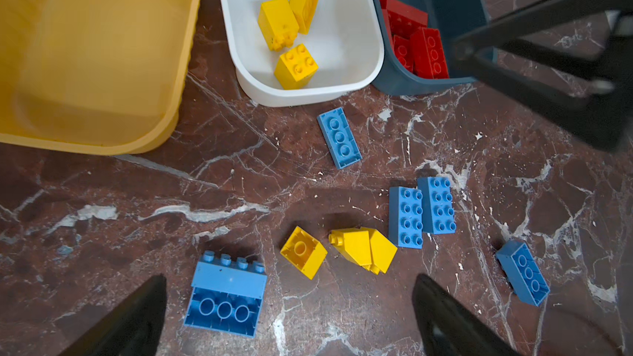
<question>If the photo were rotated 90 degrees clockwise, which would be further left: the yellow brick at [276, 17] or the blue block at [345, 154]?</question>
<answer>the blue block</answer>
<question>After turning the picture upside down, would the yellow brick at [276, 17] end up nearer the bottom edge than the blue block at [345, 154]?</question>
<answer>yes</answer>
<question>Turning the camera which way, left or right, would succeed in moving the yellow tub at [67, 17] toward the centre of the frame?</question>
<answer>left</answer>
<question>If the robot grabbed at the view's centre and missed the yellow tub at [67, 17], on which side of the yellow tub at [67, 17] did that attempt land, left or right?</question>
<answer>right</answer>
